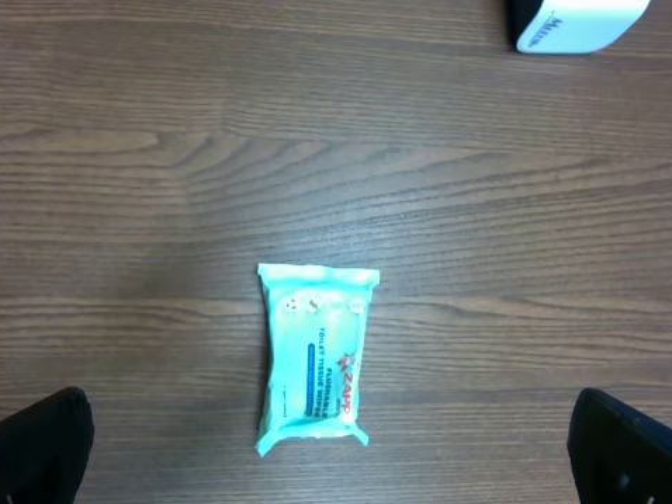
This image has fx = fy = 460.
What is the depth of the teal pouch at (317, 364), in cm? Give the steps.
Real span ≈ 11.9 cm
Endpoints: (316, 436), (319, 266)
Span in the image = √((319 − 316)² + (436 − 266)²) = 170 px
Depth = focal length × real span ÷ span in the image = 460 × 11.9 ÷ 170 = 32.2 cm
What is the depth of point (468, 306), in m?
0.361
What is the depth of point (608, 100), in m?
0.397
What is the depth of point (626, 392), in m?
0.375
